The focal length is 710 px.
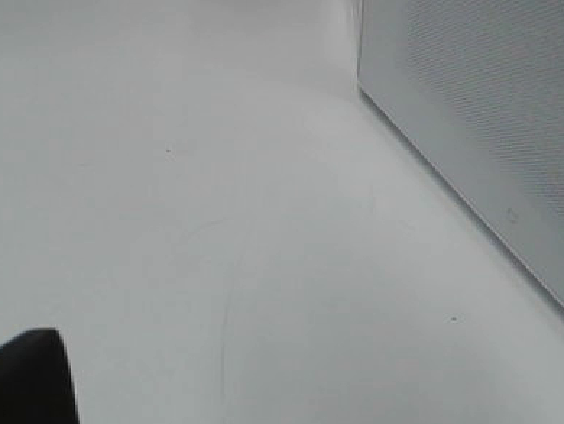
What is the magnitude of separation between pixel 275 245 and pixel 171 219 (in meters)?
0.072

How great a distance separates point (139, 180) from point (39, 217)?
0.068m

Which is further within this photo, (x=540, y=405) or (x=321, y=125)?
(x=321, y=125)

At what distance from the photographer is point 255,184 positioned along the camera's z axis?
50.0cm

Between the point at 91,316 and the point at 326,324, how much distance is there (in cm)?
13.8

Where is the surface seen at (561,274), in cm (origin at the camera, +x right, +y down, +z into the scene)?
(16.3, 3.6, 40.5)

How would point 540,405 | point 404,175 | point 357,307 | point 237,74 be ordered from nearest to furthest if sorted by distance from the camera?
point 540,405
point 357,307
point 404,175
point 237,74

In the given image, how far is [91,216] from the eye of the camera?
485 mm

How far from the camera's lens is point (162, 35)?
61.0 cm

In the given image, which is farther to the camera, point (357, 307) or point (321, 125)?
point (321, 125)

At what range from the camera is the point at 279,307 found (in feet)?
1.423

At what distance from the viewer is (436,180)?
499mm

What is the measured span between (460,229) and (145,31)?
0.319 meters

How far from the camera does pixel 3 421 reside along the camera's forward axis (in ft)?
0.335

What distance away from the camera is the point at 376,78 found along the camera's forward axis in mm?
513

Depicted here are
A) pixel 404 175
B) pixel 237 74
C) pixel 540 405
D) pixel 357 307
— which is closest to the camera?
pixel 540 405

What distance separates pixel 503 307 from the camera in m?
0.428

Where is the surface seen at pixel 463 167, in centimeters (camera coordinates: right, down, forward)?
(11.8, -2.9, 45.5)

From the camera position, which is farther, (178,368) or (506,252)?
(506,252)

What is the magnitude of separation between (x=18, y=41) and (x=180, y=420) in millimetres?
367

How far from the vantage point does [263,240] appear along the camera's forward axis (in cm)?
46.8

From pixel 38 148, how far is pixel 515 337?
351mm

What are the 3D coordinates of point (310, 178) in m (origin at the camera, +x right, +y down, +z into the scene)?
(0.020, -0.023, 0.502)
